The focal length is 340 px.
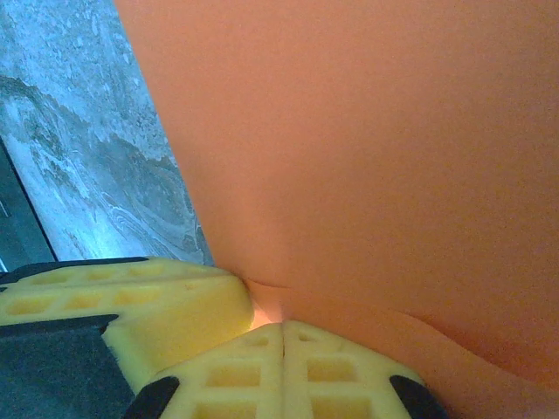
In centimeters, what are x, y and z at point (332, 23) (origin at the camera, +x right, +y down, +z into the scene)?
(0.8, -2.8, 5.1)

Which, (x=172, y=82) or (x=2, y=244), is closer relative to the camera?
(x=172, y=82)

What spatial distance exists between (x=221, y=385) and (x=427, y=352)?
0.042 m

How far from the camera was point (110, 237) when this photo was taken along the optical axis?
18.3cm

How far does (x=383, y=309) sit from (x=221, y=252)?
0.053 m

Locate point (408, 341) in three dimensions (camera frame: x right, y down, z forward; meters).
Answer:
(0.025, 0.025, 0.065)

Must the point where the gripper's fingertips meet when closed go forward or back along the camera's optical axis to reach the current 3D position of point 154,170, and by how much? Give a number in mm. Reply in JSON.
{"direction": "forward", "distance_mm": 21}

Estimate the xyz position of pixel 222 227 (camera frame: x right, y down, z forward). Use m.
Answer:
(-0.016, 0.005, 0.096)

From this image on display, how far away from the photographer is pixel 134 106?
0.346 feet

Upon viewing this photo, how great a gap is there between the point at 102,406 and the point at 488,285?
77 mm

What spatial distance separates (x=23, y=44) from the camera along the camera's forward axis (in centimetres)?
15.7

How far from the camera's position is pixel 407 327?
0.211ft

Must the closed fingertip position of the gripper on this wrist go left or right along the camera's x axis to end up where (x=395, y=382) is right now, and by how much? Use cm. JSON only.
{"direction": "right", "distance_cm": 1.9}

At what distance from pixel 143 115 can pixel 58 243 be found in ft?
0.890

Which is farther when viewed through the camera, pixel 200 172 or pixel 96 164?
pixel 96 164

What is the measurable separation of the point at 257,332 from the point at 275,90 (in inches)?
2.21

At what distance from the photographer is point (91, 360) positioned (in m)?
0.068

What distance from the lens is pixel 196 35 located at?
0.238ft

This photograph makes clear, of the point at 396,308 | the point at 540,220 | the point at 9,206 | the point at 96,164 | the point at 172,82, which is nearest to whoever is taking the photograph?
the point at 540,220

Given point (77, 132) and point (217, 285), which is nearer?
point (217, 285)

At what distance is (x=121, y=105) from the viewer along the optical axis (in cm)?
11.1

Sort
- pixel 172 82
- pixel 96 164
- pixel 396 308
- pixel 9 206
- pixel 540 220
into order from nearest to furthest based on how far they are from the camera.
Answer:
pixel 540 220
pixel 396 308
pixel 172 82
pixel 96 164
pixel 9 206

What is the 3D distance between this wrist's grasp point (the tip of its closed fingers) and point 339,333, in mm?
20

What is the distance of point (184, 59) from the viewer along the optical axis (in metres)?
0.079

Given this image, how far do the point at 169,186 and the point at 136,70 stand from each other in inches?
1.39

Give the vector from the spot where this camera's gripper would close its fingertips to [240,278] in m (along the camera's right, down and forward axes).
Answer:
(-0.013, -0.015, 0.007)

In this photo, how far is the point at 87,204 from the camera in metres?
0.188
